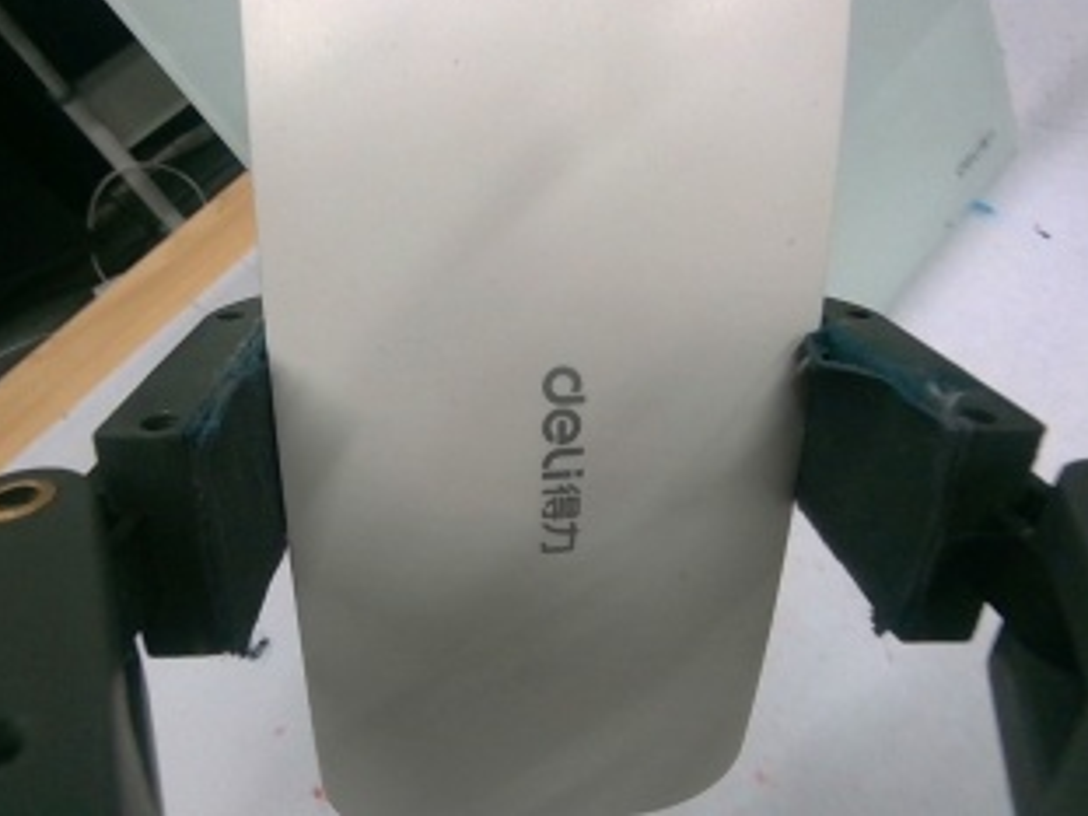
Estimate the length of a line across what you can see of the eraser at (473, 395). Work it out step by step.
Real size: about 6.3 cm
Edge pixels: (278, 395), (792, 395)
Size in pixels = 792 - 278 = 514 px
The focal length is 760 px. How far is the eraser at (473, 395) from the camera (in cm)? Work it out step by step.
Distance = focal length * real size / size in pixels = 760 * 6.3 / 514 = 9.3 cm
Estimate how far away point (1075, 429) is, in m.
0.207
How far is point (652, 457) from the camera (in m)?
0.095
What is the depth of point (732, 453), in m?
0.096
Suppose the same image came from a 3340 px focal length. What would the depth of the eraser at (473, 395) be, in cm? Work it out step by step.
Distance = focal length * real size / size in pixels = 3340 * 6.3 / 514 = 40.9 cm
